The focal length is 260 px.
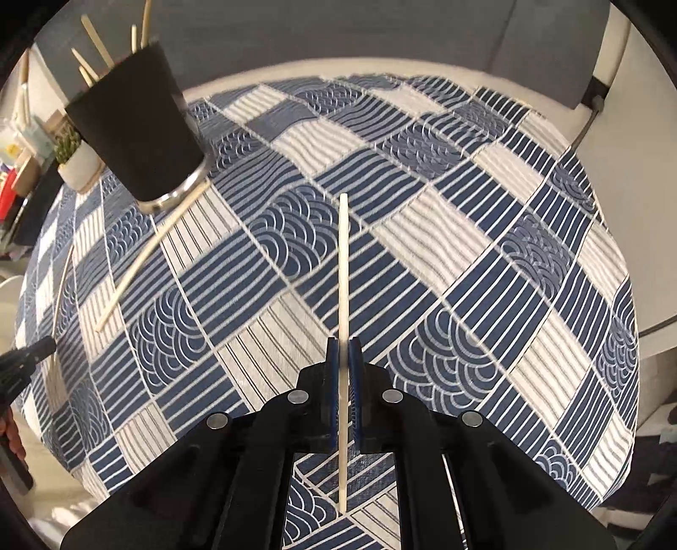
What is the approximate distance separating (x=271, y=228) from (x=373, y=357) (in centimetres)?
12.7

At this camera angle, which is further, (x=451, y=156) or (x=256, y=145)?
(x=256, y=145)

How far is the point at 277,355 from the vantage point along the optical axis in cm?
16.7

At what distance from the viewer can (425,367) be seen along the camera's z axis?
6.22 inches

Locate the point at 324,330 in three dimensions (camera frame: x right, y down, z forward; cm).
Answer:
(-0.9, 3.2, 17.1)

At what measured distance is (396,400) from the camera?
0.07 meters

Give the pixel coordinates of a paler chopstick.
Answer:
(343, 296)

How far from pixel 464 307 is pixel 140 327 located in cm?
26.6

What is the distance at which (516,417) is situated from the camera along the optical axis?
13.7cm

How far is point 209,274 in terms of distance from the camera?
0.19 m

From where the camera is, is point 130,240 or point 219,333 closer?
point 219,333

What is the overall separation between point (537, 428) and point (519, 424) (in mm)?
21

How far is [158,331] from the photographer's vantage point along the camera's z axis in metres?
0.18

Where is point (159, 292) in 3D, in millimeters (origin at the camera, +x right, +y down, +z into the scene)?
(-156, 9, 190)

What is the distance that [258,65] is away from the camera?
332 millimetres

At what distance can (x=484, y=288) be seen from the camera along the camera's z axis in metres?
0.17

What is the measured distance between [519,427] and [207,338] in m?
0.24

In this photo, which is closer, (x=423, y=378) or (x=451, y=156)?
(x=423, y=378)
